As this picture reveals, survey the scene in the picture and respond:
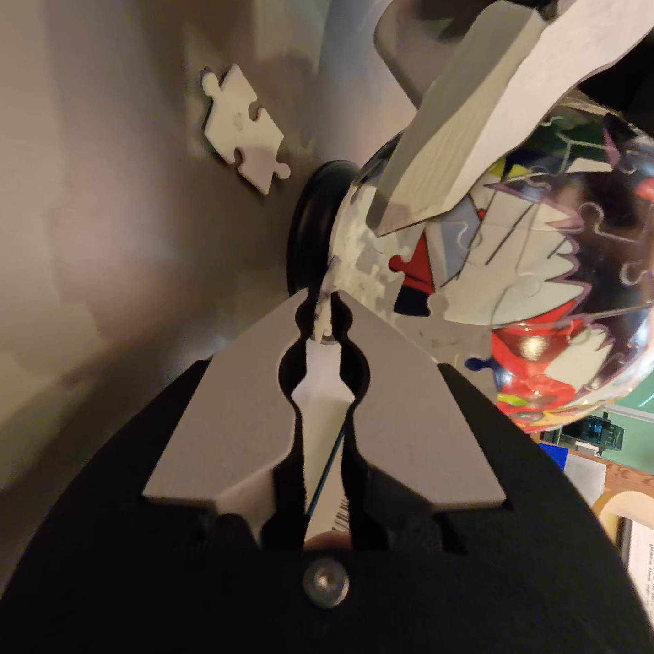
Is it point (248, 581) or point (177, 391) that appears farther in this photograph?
point (177, 391)

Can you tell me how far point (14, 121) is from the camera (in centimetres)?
7.5

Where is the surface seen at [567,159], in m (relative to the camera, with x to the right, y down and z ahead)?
(0.062, -0.043, 0.097)

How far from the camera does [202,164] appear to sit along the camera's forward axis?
0.11 metres

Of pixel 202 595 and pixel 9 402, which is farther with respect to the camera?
pixel 9 402

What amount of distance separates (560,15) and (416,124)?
1.28 inches

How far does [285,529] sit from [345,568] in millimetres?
153

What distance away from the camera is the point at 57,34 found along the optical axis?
0.08m

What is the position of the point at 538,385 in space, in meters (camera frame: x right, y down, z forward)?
(0.060, 0.017, 0.105)

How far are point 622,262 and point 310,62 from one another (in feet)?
0.42

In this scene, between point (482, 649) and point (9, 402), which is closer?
point (482, 649)

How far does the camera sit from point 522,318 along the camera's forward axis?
0.321 feet

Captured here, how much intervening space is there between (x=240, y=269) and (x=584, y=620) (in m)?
0.12

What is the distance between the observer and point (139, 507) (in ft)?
0.20

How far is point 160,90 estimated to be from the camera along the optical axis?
0.10 meters

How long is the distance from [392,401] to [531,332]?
45 millimetres

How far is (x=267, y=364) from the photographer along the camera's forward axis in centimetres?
9.4

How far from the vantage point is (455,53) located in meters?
0.09

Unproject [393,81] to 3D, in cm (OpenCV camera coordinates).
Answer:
(3.7, -13.5, 20.4)

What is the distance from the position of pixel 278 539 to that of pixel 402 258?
15.3 cm

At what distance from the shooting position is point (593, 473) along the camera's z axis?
138.4 centimetres
